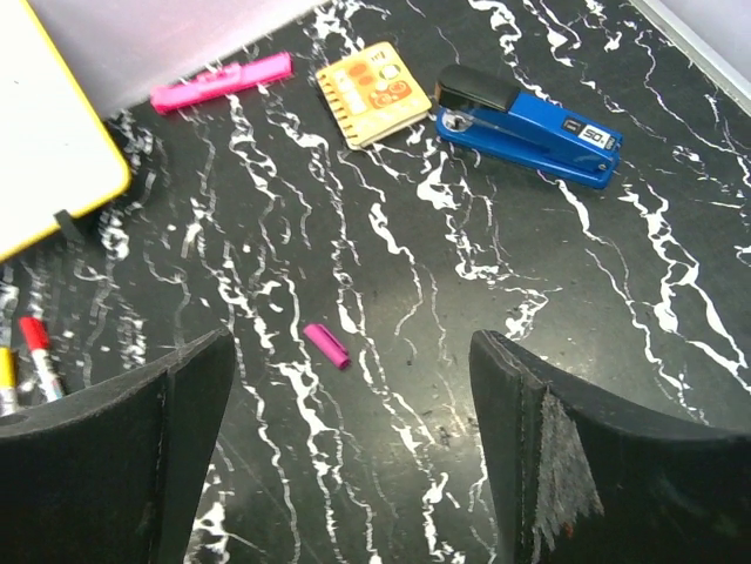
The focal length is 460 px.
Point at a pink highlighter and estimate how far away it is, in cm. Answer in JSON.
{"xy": [224, 82], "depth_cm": 48.8}
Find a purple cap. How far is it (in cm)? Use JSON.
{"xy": [326, 346], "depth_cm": 35.0}
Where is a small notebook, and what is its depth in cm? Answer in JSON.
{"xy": [376, 95], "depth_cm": 42.9}
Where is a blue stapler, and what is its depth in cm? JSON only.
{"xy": [528, 123], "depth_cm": 34.0}
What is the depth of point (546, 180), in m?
0.367
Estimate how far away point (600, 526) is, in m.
0.070
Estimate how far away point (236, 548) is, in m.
0.320
